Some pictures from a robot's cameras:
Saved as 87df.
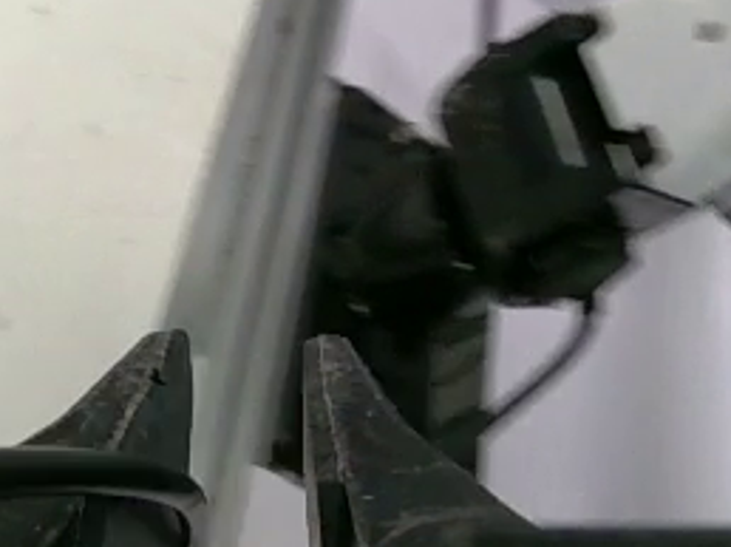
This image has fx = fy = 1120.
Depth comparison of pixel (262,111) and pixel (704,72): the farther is pixel (262,111).
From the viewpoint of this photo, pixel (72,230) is 379mm away.
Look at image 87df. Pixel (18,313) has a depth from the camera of 350mm.
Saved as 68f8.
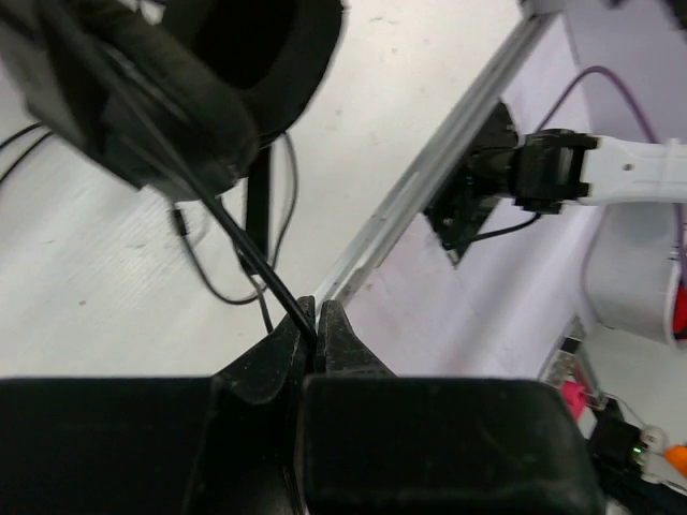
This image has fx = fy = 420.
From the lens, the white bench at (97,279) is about 303mm away.
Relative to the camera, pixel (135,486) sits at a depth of 29mm.
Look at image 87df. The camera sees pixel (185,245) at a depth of 414mm.
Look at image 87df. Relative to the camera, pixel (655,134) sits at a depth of 343mm.
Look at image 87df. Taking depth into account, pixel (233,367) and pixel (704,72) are 190mm apart.
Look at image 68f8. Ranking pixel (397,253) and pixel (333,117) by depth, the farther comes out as pixel (397,253).
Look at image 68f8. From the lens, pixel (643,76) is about 615mm away.
